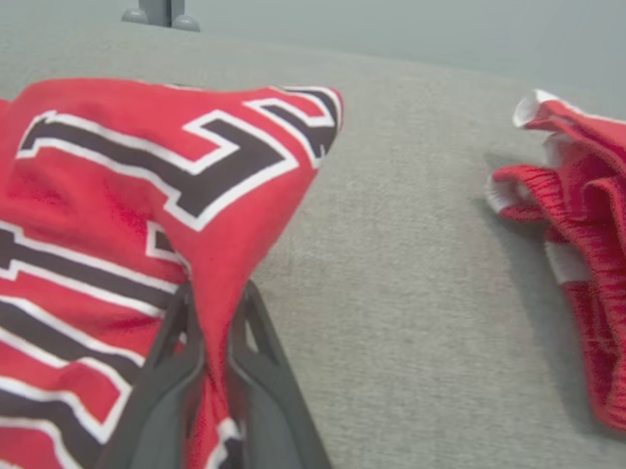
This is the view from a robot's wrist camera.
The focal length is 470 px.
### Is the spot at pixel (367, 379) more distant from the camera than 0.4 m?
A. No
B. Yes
A.

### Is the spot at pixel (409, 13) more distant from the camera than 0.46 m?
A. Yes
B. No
A.

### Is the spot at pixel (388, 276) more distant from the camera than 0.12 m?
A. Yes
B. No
A.

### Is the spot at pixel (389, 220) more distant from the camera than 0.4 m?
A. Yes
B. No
B.

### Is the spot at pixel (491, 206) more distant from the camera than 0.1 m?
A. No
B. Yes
B.

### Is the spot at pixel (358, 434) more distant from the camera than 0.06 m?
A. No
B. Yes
B.

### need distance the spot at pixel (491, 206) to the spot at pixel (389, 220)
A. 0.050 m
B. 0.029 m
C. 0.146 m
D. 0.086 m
A.

